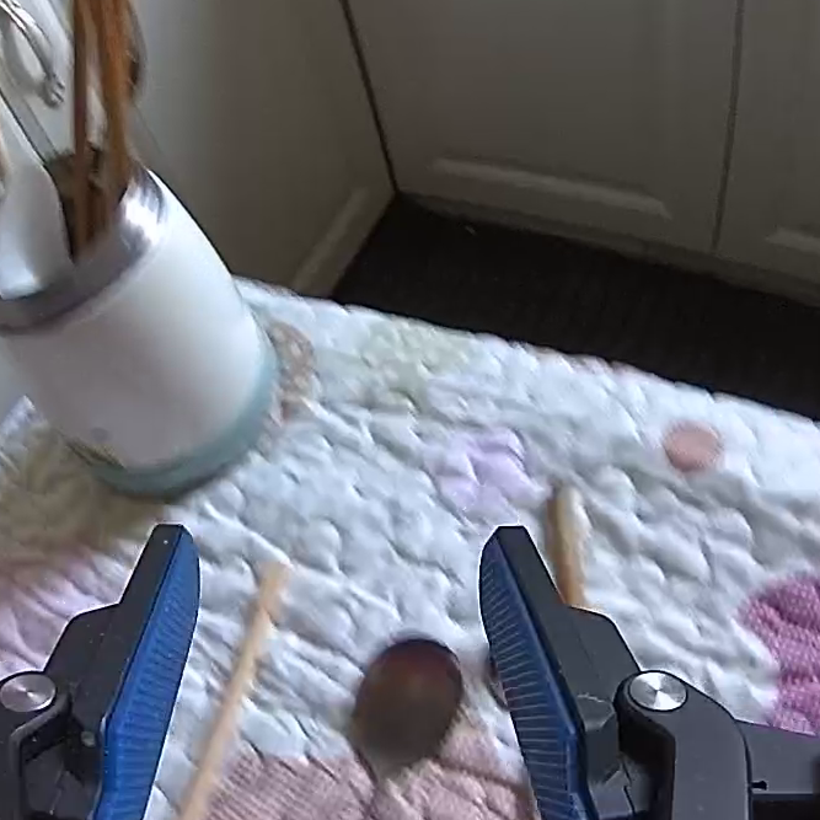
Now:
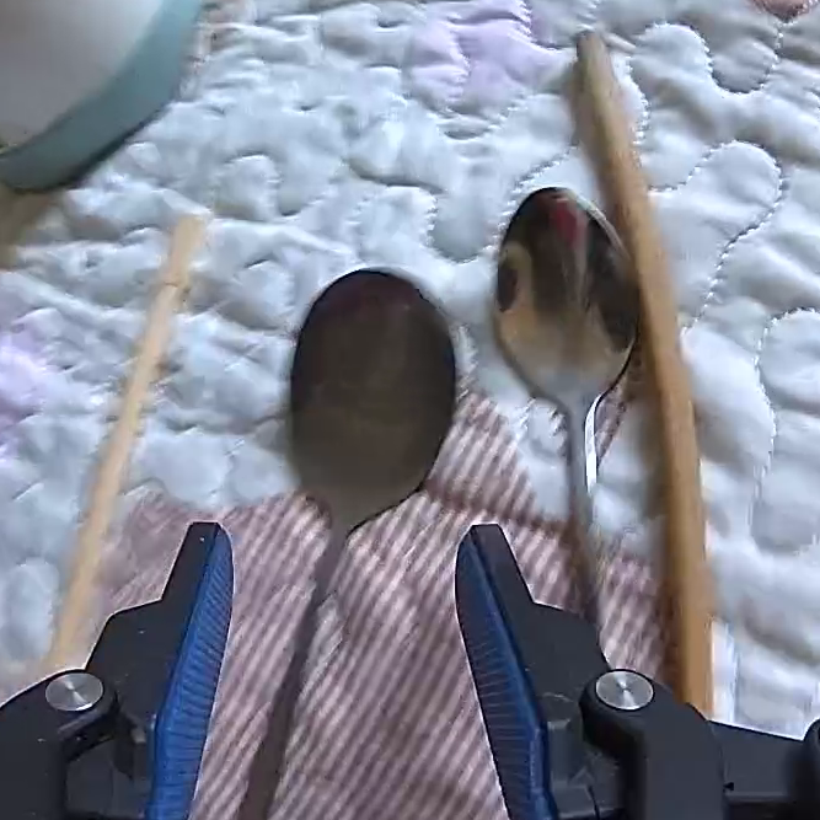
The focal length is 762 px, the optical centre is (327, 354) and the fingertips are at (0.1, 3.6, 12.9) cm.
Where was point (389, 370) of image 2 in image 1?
[418, 685]
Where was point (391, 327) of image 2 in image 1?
[422, 663]
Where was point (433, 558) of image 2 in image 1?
[438, 800]
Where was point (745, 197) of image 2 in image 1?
[641, 596]
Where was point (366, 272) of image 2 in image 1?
[411, 634]
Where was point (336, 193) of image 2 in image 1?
[385, 566]
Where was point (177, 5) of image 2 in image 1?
[264, 378]
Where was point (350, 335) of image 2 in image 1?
[395, 664]
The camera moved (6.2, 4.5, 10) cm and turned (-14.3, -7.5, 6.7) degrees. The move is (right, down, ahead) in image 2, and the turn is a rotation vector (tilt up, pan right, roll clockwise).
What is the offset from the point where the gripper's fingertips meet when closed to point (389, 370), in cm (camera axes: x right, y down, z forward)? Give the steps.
Same point in image 1: (418, 685)
Lens distortion: too large to triangulate
Estimated depth ≈ 15.6 cm
Right of the camera = (x − centre x) × depth / focal length = (389 − 327) × 15.6 / 762 = 1.3 cm
Down from the camera = (y − centre y) × depth / focal length = (370 − 354) × 15.6 / 762 = 0.3 cm
From the fingertips = (right, down, depth) − fingertips = (1.3, 0.3, 15.6) − (0.1, 3.6, 12.9) = (1.2, -3.3, 2.7) cm
Would the fingertips close on that exact spot? no
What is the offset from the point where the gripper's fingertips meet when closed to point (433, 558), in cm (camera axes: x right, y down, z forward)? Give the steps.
Same point in image 1: (438, 800)
Lens distortion: too large to triangulate
Estimated depth ≈ 14.7 cm
Right of the camera ≈ 2.1 cm
Down from the camera ≈ 4.1 cm
From the fingertips = (right, down, depth) − fingertips = (2.1, 4.1, 14.7) − (0.1, 3.6, 12.9) = (2.0, 0.5, 1.8) cm
Would the fingertips close on that exact spot? no
